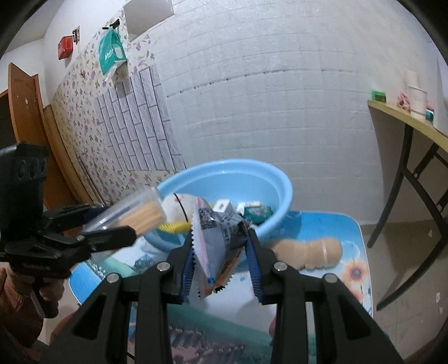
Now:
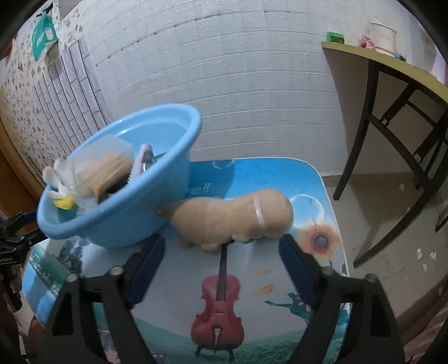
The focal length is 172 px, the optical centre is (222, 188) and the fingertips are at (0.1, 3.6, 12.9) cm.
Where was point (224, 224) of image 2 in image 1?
[303, 256]
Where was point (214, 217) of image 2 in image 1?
[298, 252]
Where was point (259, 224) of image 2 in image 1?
[324, 258]
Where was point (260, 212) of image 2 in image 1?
[325, 250]
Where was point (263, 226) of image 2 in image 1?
[326, 260]
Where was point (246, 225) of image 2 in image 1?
[316, 258]
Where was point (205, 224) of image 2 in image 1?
[293, 255]
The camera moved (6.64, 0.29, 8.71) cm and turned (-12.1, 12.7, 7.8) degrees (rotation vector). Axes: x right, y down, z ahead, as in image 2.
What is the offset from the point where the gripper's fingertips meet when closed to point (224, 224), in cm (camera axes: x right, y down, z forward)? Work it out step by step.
Match in image 1: (303, 256)
Lens distortion: too large to triangulate
Depth by eye: about 14.3 cm
Right of the camera = (x - centre x) * depth / focal length = (224 - 222) * 14.3 / 172 = 0.2 cm
Down from the camera = (y - centre y) * depth / focal length = (224 - 188) * 14.3 / 172 = 3.0 cm
From the fingertips = (right, down, depth) - fingertips = (0.2, 3.0, 14.3) - (0.1, 3.6, 12.9) = (0.1, -0.6, 1.4) cm
Between the fingers? no
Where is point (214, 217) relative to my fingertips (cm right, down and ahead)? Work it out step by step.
Match in image 1: (298, 252)
Lens distortion: too large to triangulate
Depth by eye: about 14.2 cm
Right of the camera = (x - centre x) * depth / focal length = (214 - 222) * 14.2 / 172 = -0.7 cm
Down from the camera = (y - centre y) * depth / focal length = (217 - 188) * 14.2 / 172 = 2.4 cm
From the fingertips = (right, down, depth) - fingertips = (-0.7, 2.4, 14.2) - (0.1, 3.6, 12.9) = (-0.8, -1.2, 1.3) cm
Between the fingers? no
